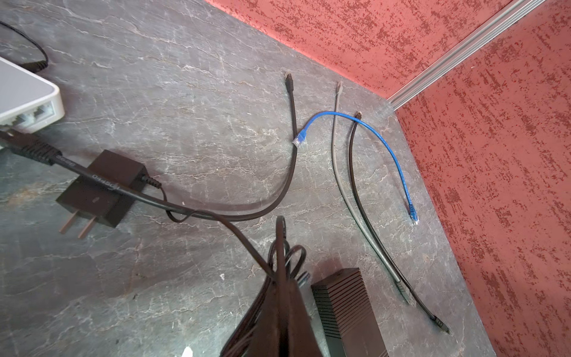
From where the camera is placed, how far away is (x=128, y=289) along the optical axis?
0.162 meters

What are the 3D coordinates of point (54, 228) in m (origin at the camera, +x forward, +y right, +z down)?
(0.154, -0.175, 0.037)

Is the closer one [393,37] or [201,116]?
[201,116]

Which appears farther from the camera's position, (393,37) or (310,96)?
(393,37)

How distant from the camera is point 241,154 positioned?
0.271m

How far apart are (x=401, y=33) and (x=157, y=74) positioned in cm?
55.6

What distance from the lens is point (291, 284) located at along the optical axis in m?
0.089

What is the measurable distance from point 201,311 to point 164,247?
64 mm

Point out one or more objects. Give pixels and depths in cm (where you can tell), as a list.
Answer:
- black power adapter (102, 188): 15.8 cm
- thin black adapter cord (303, 255)

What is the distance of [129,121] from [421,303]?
49.3 centimetres

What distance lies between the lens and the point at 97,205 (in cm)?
15.3

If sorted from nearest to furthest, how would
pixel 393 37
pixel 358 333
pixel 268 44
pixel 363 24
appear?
pixel 358 333 < pixel 268 44 < pixel 363 24 < pixel 393 37

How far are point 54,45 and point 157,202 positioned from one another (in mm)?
190

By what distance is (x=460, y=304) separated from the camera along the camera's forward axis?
42.3 cm

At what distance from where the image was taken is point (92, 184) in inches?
6.17

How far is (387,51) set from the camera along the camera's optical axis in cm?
53.6

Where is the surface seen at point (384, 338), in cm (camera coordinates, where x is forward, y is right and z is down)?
(28.3, 14.3, 21.3)

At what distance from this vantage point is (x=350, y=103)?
1.670 ft
